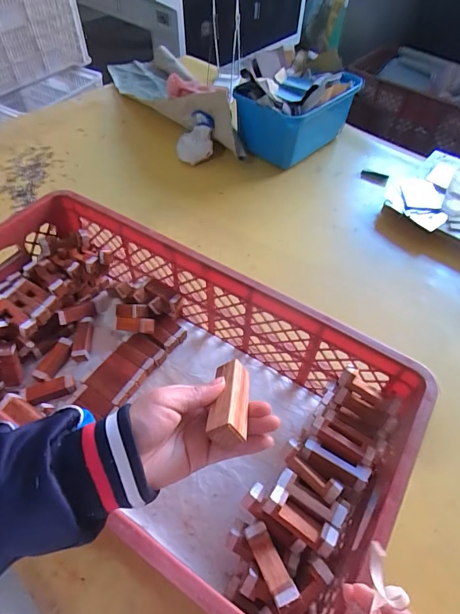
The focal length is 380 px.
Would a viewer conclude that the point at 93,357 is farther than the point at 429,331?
No

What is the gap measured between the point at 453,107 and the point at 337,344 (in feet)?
3.880

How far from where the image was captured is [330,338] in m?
0.497

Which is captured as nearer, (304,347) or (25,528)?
(25,528)

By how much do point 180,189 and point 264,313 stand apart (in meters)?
0.503

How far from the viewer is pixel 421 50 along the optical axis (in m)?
1.451

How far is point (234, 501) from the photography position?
1.678 ft

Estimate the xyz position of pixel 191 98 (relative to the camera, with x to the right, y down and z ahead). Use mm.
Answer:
(-100, -541, 979)

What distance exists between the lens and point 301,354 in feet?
1.832

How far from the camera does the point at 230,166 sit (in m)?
0.984

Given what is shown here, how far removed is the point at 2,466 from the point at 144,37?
2.828 metres

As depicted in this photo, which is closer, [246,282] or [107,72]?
[246,282]

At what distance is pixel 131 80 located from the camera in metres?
1.270

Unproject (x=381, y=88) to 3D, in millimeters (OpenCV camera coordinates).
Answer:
(540, -781, 1343)

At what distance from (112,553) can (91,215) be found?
489mm

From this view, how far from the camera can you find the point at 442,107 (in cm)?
128.2

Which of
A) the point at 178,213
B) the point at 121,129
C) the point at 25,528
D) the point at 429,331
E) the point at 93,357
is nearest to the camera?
the point at 25,528

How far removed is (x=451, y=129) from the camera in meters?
1.251

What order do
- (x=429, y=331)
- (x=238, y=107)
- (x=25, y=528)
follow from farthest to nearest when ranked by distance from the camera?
(x=238, y=107) > (x=429, y=331) > (x=25, y=528)

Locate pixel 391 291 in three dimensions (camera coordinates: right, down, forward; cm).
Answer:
(31.7, -3.0, 74.3)

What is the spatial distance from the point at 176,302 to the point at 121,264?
14.6cm

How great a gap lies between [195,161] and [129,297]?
0.507m

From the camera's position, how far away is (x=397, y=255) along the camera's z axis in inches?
32.36
